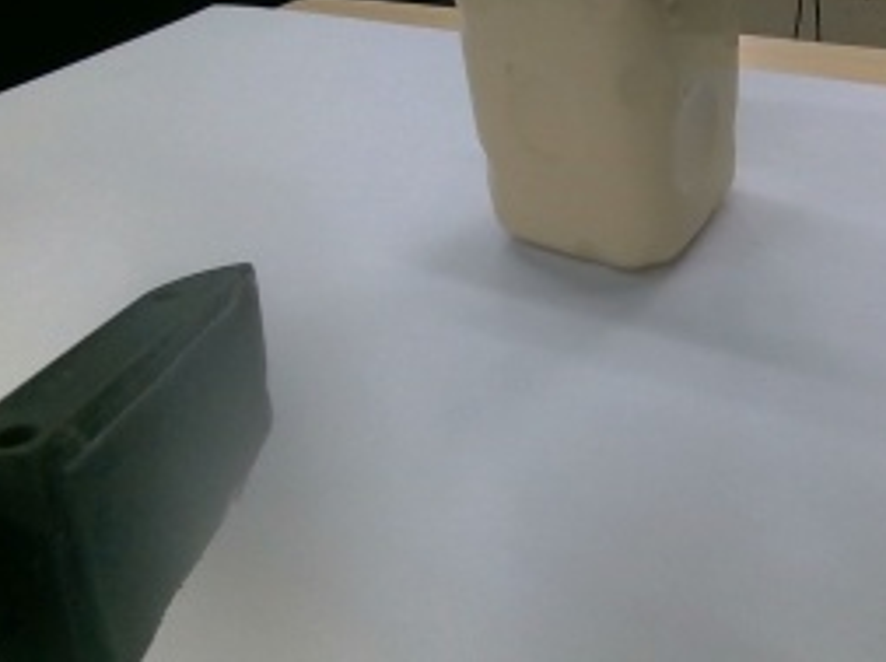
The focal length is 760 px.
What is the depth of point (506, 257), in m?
0.303
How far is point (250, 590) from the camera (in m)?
0.195
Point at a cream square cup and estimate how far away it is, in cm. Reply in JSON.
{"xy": [600, 57], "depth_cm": 23.2}
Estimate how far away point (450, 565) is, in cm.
19.4
